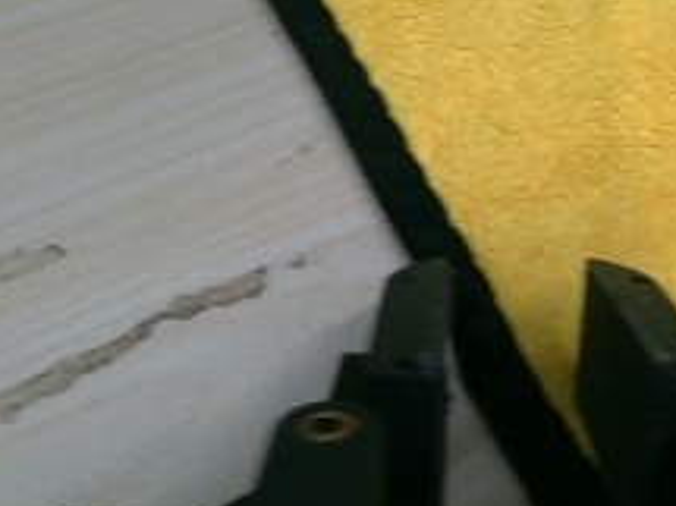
Along the viewing direction, how far away is the black hem at pixel 388,165? -> About 0.135 meters
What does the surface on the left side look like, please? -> It is a pale, wood-grained surface with some worn patches.
Let me know whether the spot at pixel 187,73 is farther from the camera than 0.2 meters. Write 1 for yes and 0 for no. -> 0
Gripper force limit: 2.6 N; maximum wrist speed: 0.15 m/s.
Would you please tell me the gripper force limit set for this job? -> The gripper force limit is 2.6 N.
Please tell me the depth of the spot at pixel 592,26 as seen from the camera. -> About 0.148 meters
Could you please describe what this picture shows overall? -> This is a close, slightly blurry view from a gripper, with its two dark fingers at the lower right. Part of a yellow, fuzzy-looking cloth with a black border fills the right side. To the left is a pale surface with a wood-like grain and some worn, greyish-brown marks.
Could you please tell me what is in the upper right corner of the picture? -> A yellow, fuzzy cloth
